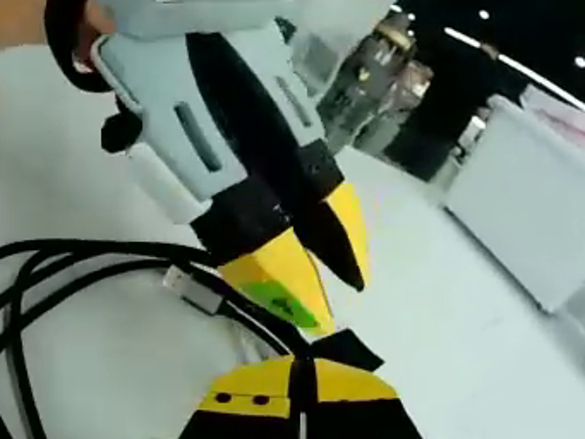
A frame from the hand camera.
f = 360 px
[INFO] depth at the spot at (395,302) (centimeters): 29.7
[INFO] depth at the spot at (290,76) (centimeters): 14.9
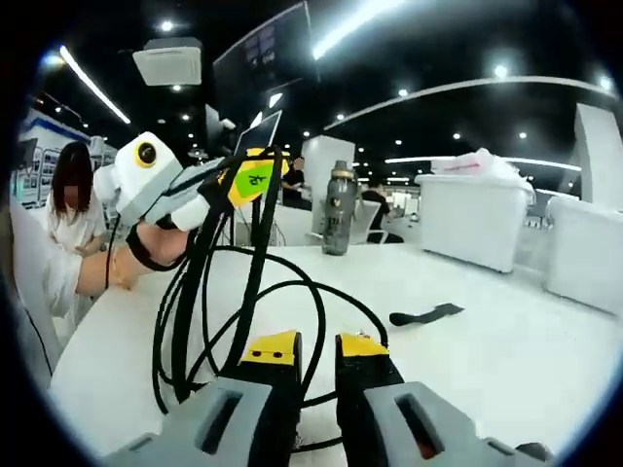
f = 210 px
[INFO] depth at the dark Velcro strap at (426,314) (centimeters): 23.4
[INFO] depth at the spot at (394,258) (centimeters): 54.5
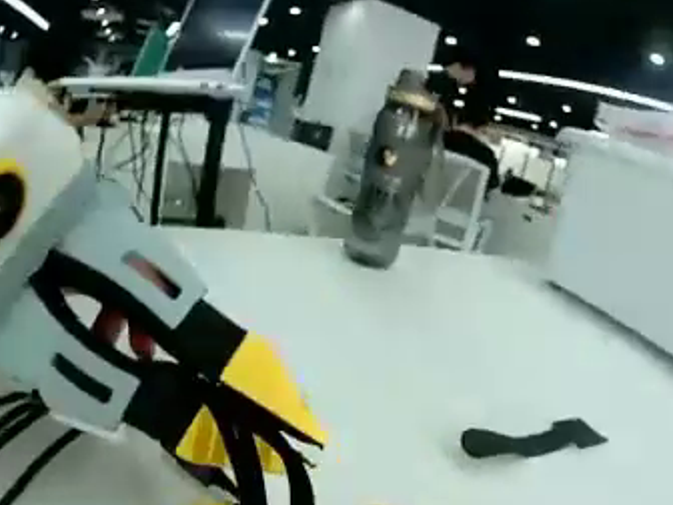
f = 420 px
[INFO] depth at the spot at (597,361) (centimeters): 40.4
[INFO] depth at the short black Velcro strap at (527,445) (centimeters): 23.3
